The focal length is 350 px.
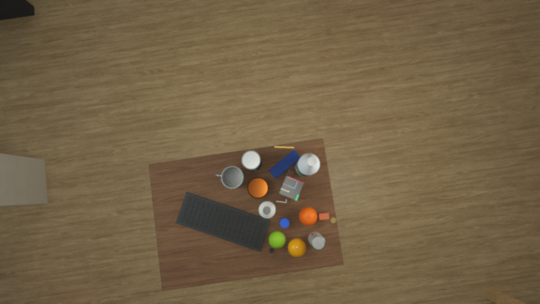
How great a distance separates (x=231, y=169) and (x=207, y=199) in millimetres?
153

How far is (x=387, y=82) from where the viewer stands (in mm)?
2296

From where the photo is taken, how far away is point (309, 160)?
113.5 cm

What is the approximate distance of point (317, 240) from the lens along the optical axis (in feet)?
4.167

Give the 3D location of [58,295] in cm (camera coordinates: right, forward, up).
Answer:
(-131.8, 219.0, -89.4)

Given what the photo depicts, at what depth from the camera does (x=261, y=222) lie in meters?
1.396

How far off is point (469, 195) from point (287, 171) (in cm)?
142.5

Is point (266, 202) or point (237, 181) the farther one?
point (237, 181)

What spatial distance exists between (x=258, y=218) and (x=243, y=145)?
3.045ft

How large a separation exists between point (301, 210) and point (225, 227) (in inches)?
12.08

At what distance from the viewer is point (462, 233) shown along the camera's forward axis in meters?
2.181

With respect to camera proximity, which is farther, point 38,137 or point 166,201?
point 38,137

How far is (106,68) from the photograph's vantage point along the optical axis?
7.699 ft

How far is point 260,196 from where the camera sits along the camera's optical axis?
1.390m

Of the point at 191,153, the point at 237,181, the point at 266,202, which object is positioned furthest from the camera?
the point at 191,153

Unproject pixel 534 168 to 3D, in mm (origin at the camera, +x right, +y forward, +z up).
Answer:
(1664, 2216, -104)

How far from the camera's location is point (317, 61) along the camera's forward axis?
2.322m

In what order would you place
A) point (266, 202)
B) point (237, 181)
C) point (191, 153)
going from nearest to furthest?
point (266, 202) → point (237, 181) → point (191, 153)

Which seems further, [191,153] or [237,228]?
[191,153]

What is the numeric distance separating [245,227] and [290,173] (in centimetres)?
27.7

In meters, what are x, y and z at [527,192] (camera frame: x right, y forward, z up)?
(1.610, 2.200, -0.254)

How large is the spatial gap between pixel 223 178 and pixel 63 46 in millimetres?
1763

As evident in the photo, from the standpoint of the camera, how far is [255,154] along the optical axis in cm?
133.3
